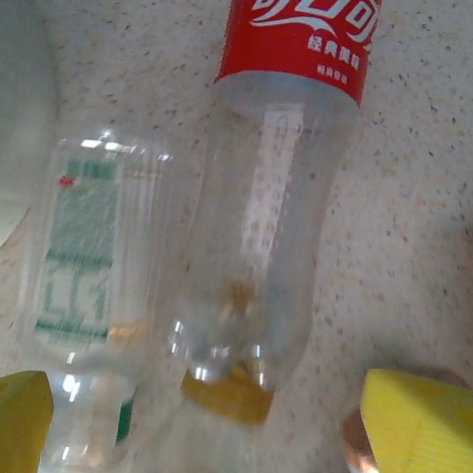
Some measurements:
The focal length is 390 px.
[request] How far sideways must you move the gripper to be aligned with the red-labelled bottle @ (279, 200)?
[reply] Around 2.9 centimetres right.
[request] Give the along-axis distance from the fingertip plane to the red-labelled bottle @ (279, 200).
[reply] 7.8 centimetres from the fingertips.
